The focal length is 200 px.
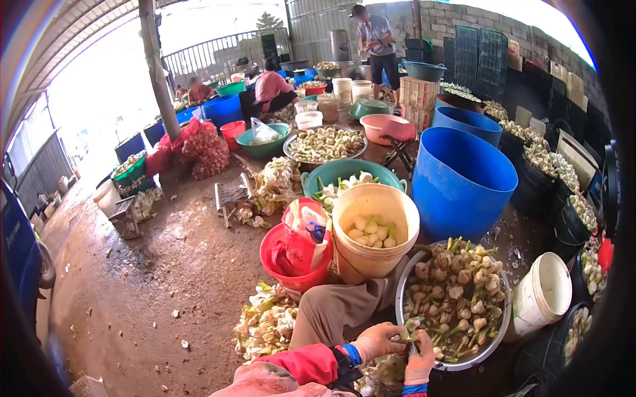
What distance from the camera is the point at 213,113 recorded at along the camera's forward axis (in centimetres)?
238.9

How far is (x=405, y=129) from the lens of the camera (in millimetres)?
1259

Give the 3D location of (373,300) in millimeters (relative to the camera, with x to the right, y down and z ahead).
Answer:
(209, 352, 575)

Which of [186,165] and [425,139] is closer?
[425,139]

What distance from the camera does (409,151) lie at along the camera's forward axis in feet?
5.717

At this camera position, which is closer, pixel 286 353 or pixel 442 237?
pixel 286 353

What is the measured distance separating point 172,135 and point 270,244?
161.6 cm

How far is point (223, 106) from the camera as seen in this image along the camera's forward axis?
7.889ft

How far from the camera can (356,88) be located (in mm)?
2565

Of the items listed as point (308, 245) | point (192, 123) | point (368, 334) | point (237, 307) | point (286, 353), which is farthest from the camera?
point (192, 123)

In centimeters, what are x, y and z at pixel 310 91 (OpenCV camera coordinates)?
(1.2, -169.4, 309.3)

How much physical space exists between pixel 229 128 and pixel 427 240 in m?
2.127

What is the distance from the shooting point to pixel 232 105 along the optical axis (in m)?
2.481

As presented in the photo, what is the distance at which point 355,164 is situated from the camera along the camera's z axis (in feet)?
4.203

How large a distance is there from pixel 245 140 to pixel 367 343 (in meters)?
1.985

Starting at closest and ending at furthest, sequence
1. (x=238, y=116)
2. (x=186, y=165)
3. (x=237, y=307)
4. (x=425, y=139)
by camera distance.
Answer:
(x=237, y=307) < (x=425, y=139) < (x=186, y=165) < (x=238, y=116)

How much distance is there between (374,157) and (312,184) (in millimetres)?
909

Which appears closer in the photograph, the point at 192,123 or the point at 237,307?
the point at 237,307

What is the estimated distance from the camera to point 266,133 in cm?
182.2

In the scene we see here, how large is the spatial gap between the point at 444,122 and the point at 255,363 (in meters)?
1.519

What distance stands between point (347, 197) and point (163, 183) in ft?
6.502

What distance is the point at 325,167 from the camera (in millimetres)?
1281

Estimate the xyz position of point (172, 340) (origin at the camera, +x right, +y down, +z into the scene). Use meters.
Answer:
(-0.675, 0.728, 0.625)
